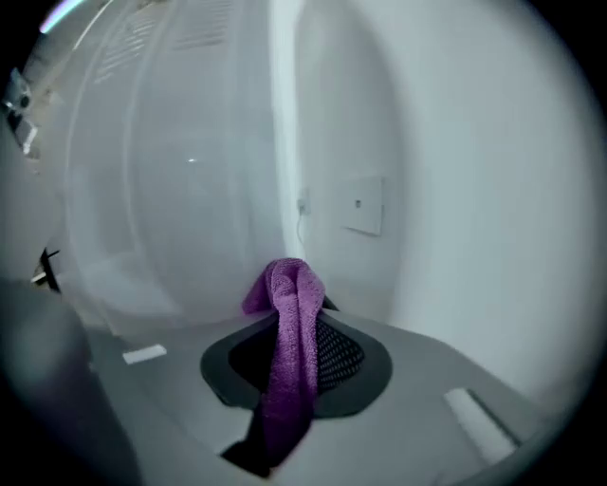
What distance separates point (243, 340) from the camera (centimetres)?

around 5.9 centimetres

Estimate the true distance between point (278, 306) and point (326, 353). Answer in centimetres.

around 4.4 centimetres

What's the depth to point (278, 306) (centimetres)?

around 9.1 centimetres

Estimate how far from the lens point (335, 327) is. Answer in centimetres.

around 7.3 centimetres

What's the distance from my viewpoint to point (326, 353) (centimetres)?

around 7.5 centimetres

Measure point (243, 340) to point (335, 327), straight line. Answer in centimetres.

around 5.0 centimetres

